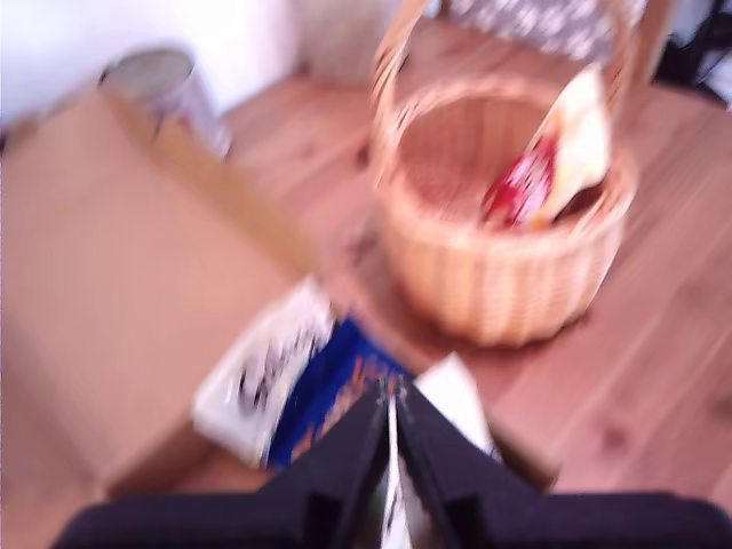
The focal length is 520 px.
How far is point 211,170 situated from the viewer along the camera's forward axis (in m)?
0.377

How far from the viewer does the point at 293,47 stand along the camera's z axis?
71.4 centimetres

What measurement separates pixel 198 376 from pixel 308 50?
1.586 feet

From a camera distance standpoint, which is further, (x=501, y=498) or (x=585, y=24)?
(x=585, y=24)

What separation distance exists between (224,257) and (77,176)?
0.136 meters

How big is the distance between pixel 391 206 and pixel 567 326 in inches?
7.22

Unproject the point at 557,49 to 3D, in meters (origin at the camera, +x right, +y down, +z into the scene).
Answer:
(0.241, -0.304, 0.683)

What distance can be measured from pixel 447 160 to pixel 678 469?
0.314 meters

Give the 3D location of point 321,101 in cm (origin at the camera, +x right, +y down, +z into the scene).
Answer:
(-6.9, -23.6, 68.2)

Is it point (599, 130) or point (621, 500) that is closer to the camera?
point (621, 500)

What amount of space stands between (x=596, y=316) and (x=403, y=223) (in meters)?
0.194

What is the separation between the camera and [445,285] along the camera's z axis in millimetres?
354

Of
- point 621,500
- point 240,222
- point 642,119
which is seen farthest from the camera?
point 642,119

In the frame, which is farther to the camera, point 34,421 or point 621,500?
point 34,421

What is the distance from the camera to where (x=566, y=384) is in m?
0.398

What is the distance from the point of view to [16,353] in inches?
13.64

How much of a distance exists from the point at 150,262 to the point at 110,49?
0.302 m

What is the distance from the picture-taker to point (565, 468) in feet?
1.184

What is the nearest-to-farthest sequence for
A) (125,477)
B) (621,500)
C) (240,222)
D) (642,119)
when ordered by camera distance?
(621,500) < (125,477) < (240,222) < (642,119)

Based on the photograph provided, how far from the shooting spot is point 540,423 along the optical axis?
0.382 meters

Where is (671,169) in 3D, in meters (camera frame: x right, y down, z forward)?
(0.303, -0.113, 0.530)

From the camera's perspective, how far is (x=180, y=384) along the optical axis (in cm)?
34.7

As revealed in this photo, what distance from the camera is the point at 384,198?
14.89 inches
